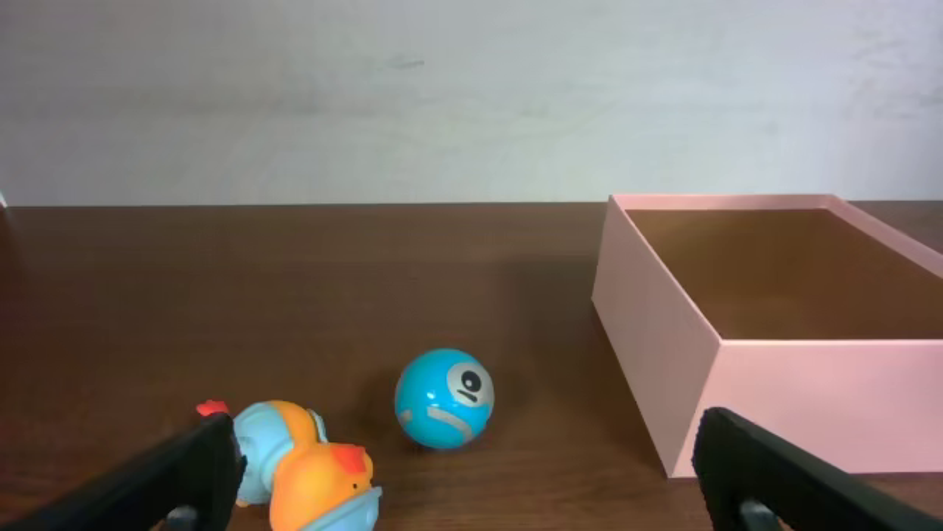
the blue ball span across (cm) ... 5.6
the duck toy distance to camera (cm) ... 22.0
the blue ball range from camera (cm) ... 25.9
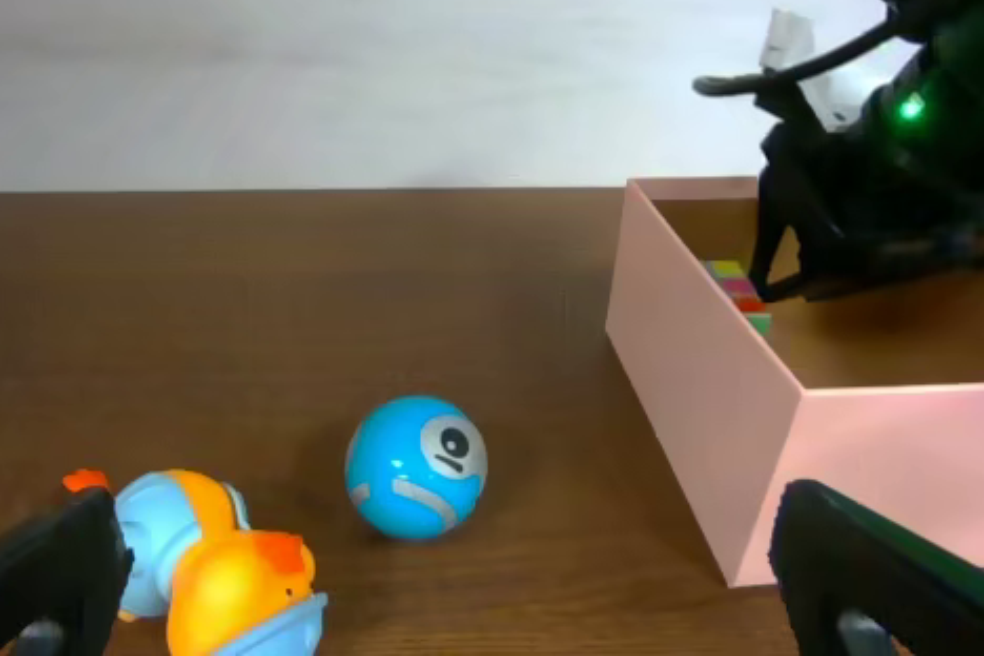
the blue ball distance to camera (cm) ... 25.9
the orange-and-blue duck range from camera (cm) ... 22.0
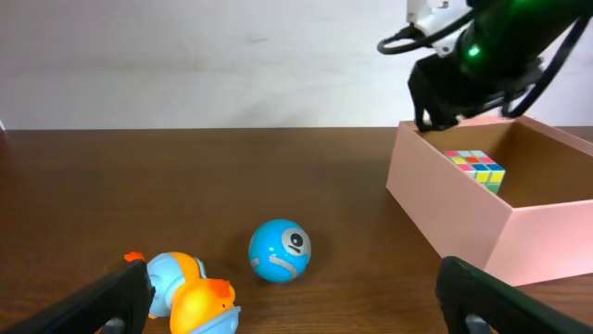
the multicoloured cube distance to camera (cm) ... 37.3
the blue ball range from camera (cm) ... 25.9
